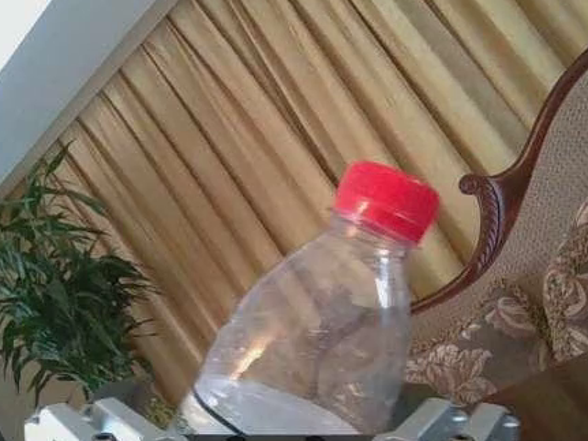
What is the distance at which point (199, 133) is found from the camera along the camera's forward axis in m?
2.575

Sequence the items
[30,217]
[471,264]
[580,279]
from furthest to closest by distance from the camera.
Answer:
[30,217] → [471,264] → [580,279]

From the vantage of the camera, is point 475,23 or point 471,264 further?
point 475,23

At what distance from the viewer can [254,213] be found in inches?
100.41

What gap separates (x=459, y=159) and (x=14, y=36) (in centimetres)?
172.8

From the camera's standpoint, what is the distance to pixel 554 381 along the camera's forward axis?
0.557m

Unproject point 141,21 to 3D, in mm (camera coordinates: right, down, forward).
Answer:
(-695, -903, 2435)

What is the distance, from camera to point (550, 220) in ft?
5.294

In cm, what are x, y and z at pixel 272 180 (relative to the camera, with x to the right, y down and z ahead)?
(-10.5, -18.1, 250.4)

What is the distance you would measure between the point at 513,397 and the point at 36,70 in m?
2.118

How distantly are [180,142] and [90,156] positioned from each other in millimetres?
555

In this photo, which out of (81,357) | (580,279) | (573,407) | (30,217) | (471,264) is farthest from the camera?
(30,217)

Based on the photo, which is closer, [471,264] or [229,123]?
[471,264]

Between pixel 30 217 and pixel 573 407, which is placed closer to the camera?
pixel 573 407

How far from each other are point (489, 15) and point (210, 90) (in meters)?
1.189

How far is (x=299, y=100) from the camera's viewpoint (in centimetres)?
241.4

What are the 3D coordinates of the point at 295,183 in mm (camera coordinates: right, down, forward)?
(2, -165, 2471)

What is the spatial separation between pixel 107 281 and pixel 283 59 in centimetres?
122.6

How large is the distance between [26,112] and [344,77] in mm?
1406

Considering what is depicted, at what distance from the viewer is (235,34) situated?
8.045 ft

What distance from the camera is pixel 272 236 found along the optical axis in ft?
8.340

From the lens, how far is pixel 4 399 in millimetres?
2548

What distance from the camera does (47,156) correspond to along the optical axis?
2852mm
